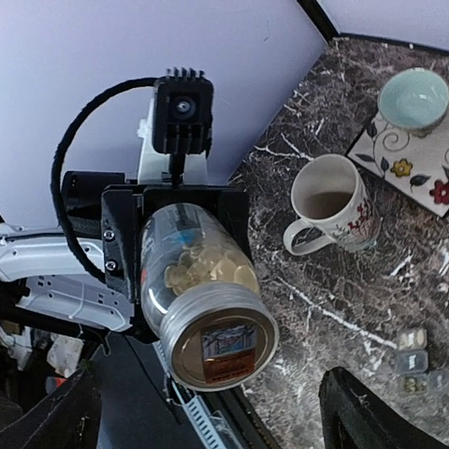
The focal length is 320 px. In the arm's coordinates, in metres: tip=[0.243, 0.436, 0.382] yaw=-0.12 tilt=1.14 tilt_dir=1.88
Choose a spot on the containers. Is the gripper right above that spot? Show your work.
Containers: pixel (413, 359)
Spot straight below the gripper: (231, 387)
Error right in the picture ≈ 0.018 m
Error up in the picture ≈ 0.013 m
Picture right, in the arm's axes = (cos(yaw), sin(yaw)) = (cos(-0.12), sin(-0.12)) = (0.993, -0.120)
Picture up, in the arm's axes = (-sin(yaw), cos(yaw)) = (0.120, 0.993)
Move = error right × picture right + error up × picture up = 0.018 × (0.993, -0.120) + 0.013 × (0.120, 0.993) = (0.019, 0.011) m
Target = tip + move = (0.243, 0.436) + (0.019, 0.011) = (0.262, 0.447) m
Distance to move = √(0.019² + 0.011²) = 0.022 m
Lined up (within 0.02 m)? 0.022 ≥ 0.02, so no
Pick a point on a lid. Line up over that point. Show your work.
Lid: pixel (223, 341)
Spot straight below the gripper: (231, 387)
Error right in the picture ≈ 0.006 m, ignoring height (the point only appears left of the landing spot because of the viewpoint)
Error up in the picture ≈ 0.014 m
Picture right, in the arm's axes = (cos(yaw), sin(yaw)) = (cos(-0.12), sin(-0.12)) = (0.993, -0.120)
Picture up, in the arm's axes = (-sin(yaw), cos(yaw)) = (0.120, 0.993)
Move = error right × picture right + error up × picture up = 0.006 × (0.993, -0.120) + 0.014 × (0.120, 0.993) = (0.008, 0.013) m
Target = tip + move = (0.243, 0.436) + (0.008, 0.013) = (0.251, 0.449) m
Distance to move = √(0.008² + 0.013²) = 0.015 m
Lined up before the move (within 0.02 m)? 0.015 < 0.02, so yes
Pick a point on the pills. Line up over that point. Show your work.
Pills: pixel (204, 267)
Spot straight below the gripper: (231, 387)
Error right in the picture ≈ -0.004 m
Error up in the picture ≈ 0.044 m
Picture right, in the arm's axes = (cos(yaw), sin(yaw)) = (cos(-0.12), sin(-0.12)) = (0.993, -0.120)
Picture up, in the arm's axes = (-sin(yaw), cos(yaw)) = (0.120, 0.993)
Move = error right × picture right + error up × picture up = -0.004 × (0.993, -0.120) + 0.044 × (0.120, 0.993) = (0.001, 0.044) m
Target = tip + move = (0.243, 0.436) + (0.001, 0.044) = (0.244, 0.480) m
Distance to move = √(0.001² + 0.044²) = 0.044 m
Lined up before the move (within 0.02 m)? 0.044 ≥ 0.02, so no
